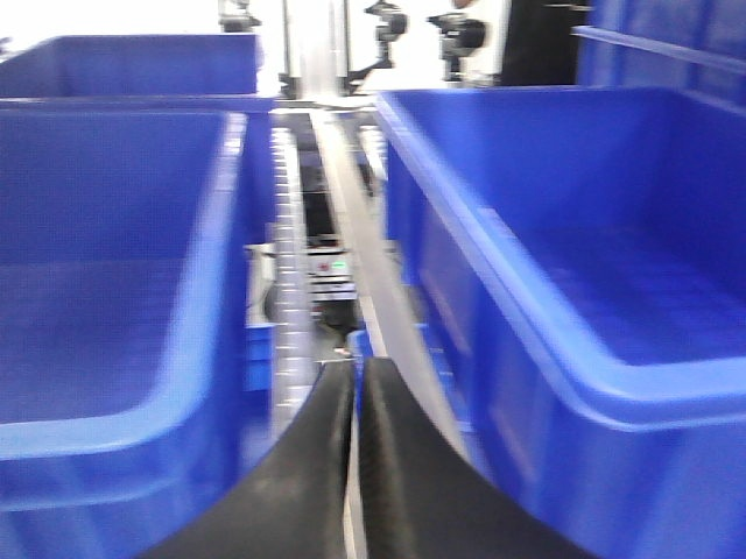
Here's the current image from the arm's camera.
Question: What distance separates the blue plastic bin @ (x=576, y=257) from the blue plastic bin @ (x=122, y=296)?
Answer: About 473 mm apart.

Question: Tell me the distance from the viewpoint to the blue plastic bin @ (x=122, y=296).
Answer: It's roughly 544 mm from the lens.

